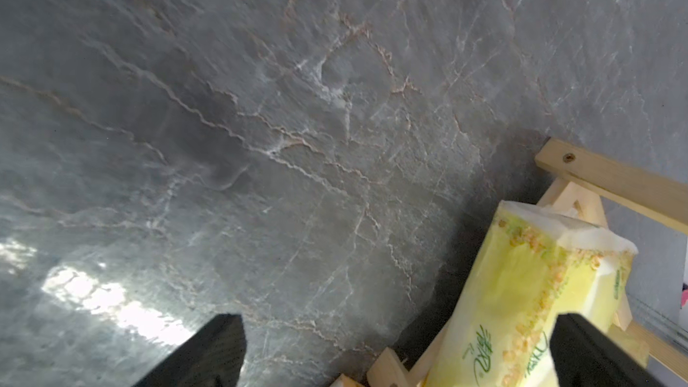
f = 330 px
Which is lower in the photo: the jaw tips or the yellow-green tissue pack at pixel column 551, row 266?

The jaw tips

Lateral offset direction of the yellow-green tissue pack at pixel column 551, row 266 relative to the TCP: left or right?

Right

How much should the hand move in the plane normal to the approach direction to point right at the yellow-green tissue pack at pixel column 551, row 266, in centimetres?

Right: 7.4 centimetres and down: 2.7 centimetres

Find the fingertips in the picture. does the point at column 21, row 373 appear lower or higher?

Lower

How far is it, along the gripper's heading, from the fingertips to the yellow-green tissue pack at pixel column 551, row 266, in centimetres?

About 4.9 centimetres

